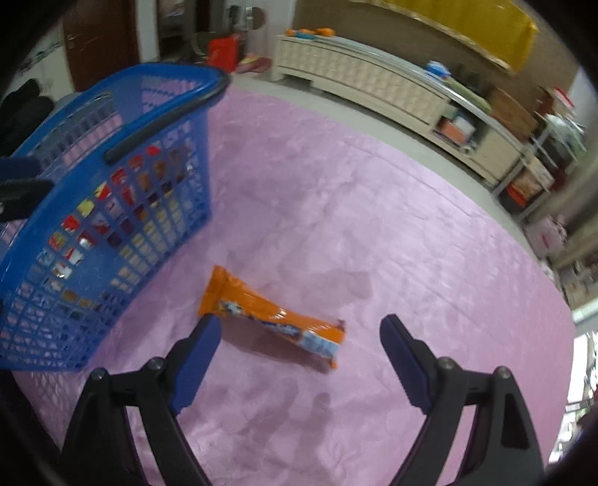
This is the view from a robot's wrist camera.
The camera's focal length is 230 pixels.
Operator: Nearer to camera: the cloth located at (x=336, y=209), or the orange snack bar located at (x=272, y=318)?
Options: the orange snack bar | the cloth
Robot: the orange snack bar
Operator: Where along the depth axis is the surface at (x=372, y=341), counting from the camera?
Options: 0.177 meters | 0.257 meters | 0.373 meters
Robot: 0.177 meters
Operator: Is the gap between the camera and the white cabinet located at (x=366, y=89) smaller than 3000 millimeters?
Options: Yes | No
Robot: Yes
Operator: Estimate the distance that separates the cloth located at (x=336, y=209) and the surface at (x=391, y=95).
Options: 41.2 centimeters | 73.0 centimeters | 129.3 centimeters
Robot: 129.3 centimeters
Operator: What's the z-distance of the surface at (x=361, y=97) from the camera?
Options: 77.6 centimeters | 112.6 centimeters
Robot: 112.6 centimeters
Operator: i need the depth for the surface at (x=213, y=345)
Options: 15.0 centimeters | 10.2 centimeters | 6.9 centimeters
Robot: 10.2 centimeters
